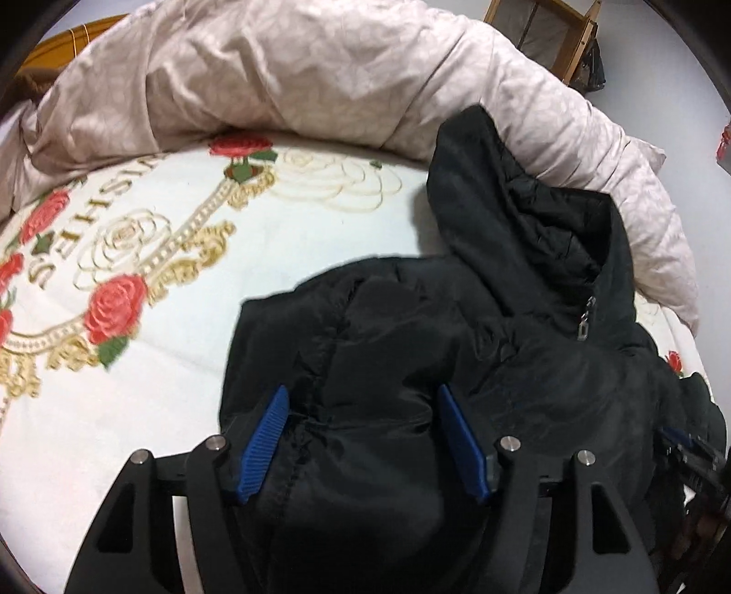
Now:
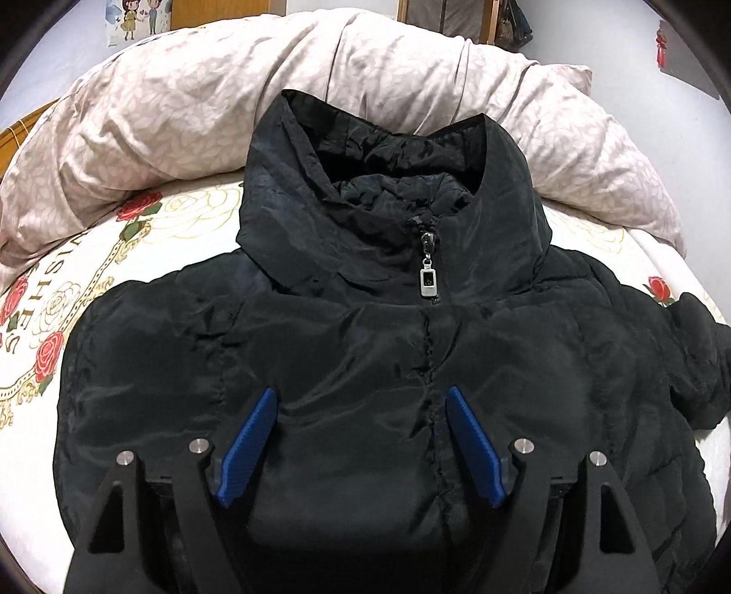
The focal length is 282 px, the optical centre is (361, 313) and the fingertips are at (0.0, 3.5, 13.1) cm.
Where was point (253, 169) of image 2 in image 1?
[448, 173]
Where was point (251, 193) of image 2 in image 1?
[454, 198]
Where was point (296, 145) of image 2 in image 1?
[498, 171]
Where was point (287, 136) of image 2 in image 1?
[487, 157]
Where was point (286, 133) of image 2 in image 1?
[487, 153]
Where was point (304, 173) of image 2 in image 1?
[504, 202]
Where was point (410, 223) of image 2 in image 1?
[583, 285]
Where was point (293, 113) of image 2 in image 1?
[490, 135]
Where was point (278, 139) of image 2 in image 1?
[473, 153]
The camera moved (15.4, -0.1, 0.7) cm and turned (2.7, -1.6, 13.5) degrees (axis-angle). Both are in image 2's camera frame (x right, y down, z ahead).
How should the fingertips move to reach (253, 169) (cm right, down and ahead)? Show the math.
In image 1: (448, 173)
Lens distortion: too large to triangulate
Depth ≈ 22.0 cm
Right of the camera ≈ -9.9 cm
Down from the camera ≈ -13.2 cm
From the fingertips = (right, down, depth) - fingertips = (-9.9, -13.2, 22.0) - (0.0, 3.5, 13.1) = (-9.9, -16.7, 8.9) cm
Would the fingertips close on that exact spot? no
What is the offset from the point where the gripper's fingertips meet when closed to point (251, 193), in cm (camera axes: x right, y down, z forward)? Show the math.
In image 1: (454, 198)
Lens distortion: too large to triangulate
Depth ≈ 21.0 cm
Right of the camera ≈ -9.3 cm
Down from the camera ≈ -10.2 cm
From the fingertips = (right, down, depth) - fingertips = (-9.3, -10.2, 21.0) - (0.0, 3.5, 13.1) = (-9.3, -13.7, 7.9) cm
Would the fingertips close on that exact spot? no
